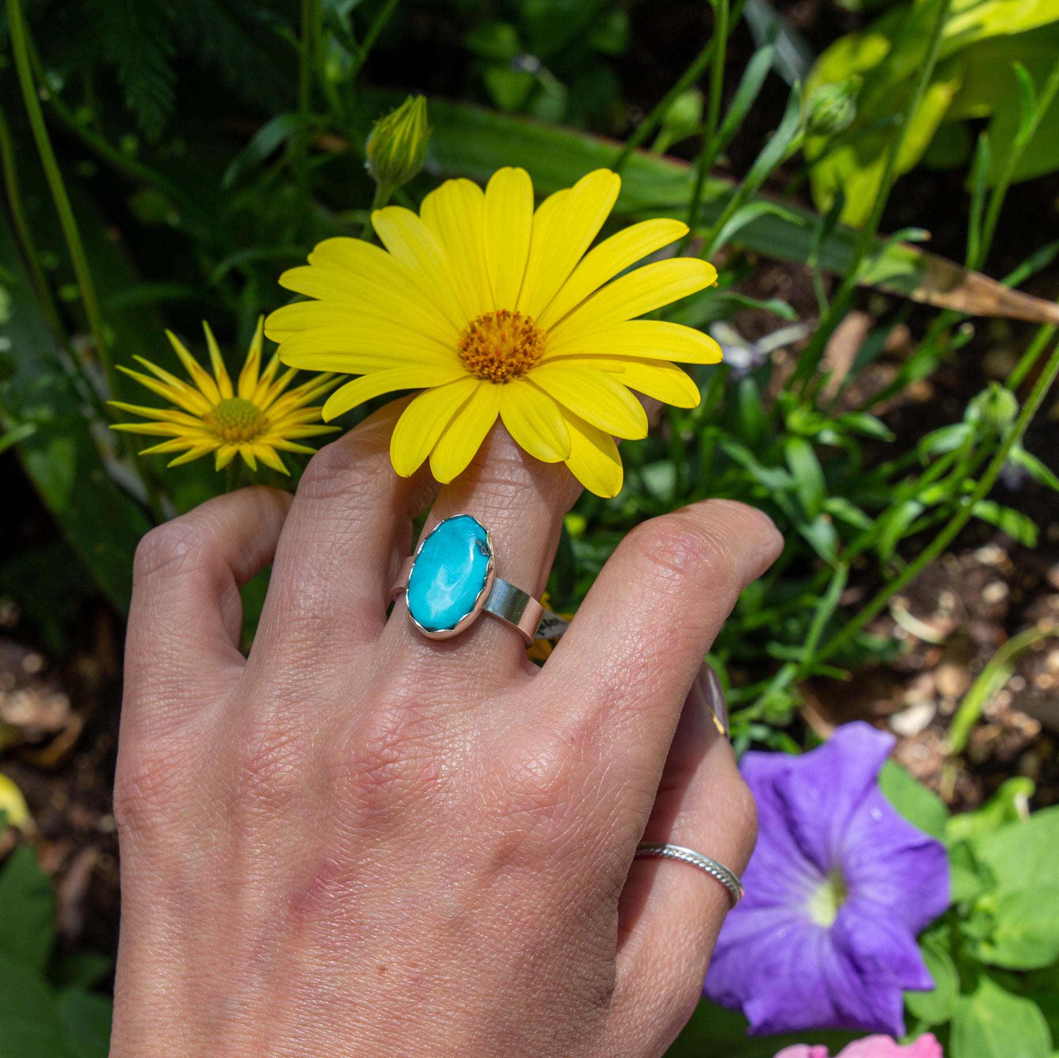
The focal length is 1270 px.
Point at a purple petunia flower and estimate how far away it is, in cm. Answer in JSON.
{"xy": [828, 896], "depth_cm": 24.7}
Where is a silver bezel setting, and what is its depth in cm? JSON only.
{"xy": [480, 596], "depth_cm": 16.5}
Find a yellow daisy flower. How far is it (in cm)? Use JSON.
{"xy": [501, 324], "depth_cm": 17.5}
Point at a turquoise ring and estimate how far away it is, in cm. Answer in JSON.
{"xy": [461, 583], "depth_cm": 16.5}
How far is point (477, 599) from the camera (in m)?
0.165
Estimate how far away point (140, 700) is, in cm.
18.3
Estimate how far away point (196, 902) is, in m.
0.176
